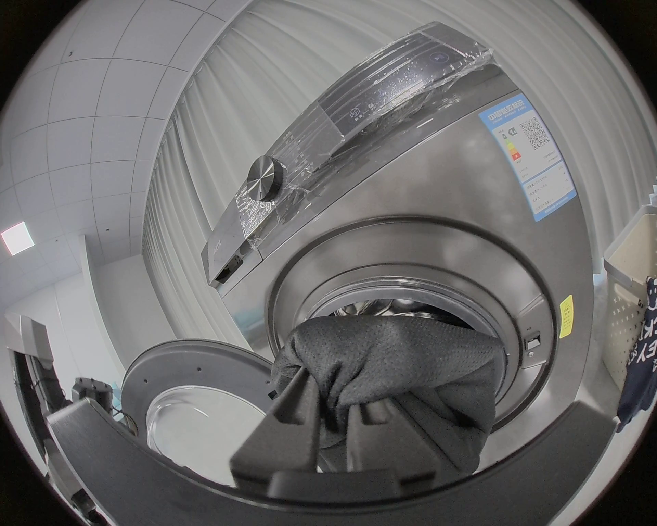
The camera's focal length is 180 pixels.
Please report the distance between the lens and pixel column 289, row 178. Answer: 7.5 in
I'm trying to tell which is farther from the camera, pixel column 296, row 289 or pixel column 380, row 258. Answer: pixel column 296, row 289
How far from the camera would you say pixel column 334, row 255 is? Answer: 8.4 in
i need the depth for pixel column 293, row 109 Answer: 26.5 in
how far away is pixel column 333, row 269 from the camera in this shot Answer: 8.7 in
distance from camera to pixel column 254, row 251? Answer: 10.2 in
